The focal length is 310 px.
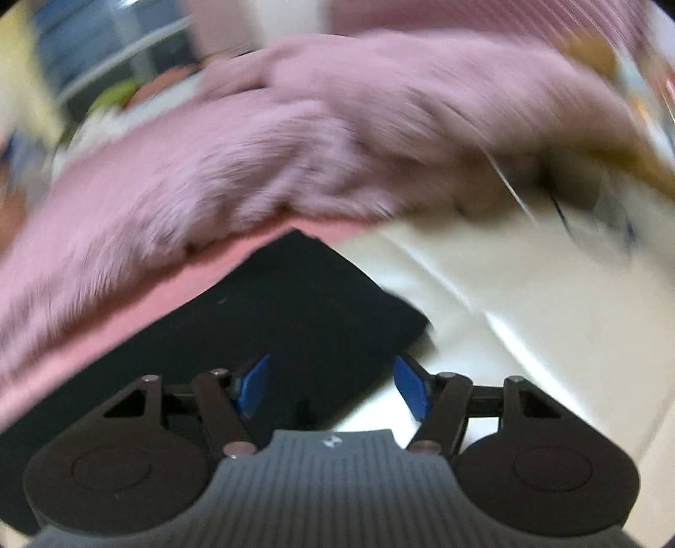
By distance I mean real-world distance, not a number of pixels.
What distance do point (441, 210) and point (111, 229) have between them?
1.234 feet

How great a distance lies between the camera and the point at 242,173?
299 millimetres

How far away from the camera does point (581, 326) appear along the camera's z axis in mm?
189

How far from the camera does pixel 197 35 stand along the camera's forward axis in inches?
53.93

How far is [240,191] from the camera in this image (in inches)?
12.08

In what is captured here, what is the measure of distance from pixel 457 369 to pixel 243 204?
265 millimetres

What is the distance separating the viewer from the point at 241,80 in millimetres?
1005

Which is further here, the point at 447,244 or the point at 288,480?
the point at 447,244

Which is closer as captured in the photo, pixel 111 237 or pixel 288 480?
pixel 288 480

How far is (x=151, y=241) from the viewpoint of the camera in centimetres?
29.9

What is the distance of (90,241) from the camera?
29.6 cm

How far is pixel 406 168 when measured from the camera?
0.278m

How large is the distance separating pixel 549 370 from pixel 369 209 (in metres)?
0.231

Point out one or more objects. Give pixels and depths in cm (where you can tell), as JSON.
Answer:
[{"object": "pale floor", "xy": [506, 316], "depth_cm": 21.6}, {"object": "pants", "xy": [295, 304]}]

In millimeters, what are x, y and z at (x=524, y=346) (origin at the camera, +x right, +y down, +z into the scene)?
(138, 45, 195)

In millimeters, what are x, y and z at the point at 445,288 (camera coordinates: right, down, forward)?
(92, 4, 248)

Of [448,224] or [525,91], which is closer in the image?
[525,91]

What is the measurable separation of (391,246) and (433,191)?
7.0cm
